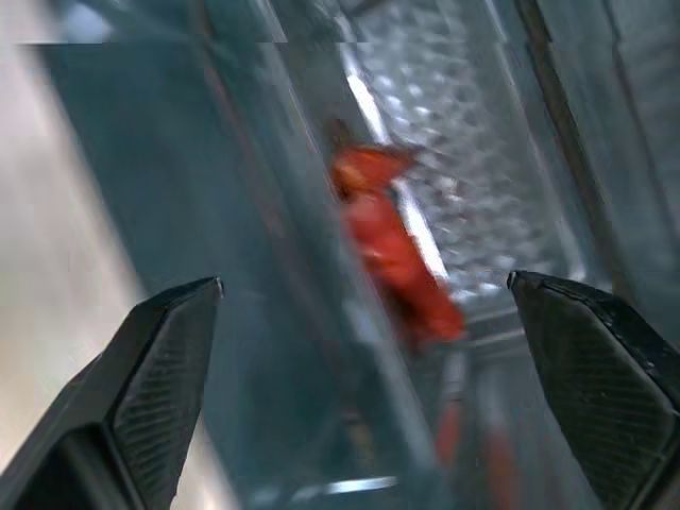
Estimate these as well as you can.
depth reading for the surface at (x=567, y=398) = 3 inches
camera-to-surface at (x=139, y=305) distance = 3 inches
the surface at (x=523, y=277) depth (from camera) = 4 inches
